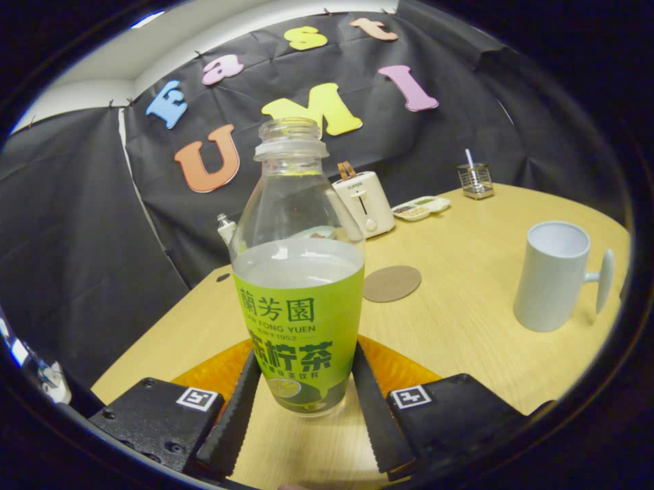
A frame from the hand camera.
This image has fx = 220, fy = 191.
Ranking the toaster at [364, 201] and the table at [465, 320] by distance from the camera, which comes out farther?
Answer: The toaster.
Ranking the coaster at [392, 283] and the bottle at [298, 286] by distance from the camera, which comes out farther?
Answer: The coaster.
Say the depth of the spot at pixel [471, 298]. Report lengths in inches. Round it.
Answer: Approximately 9 inches.
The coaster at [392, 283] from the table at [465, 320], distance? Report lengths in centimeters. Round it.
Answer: Approximately 15 centimeters.
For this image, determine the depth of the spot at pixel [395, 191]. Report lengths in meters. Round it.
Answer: Approximately 0.77 meters.
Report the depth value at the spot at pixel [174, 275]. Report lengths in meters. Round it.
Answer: Approximately 0.83 meters.
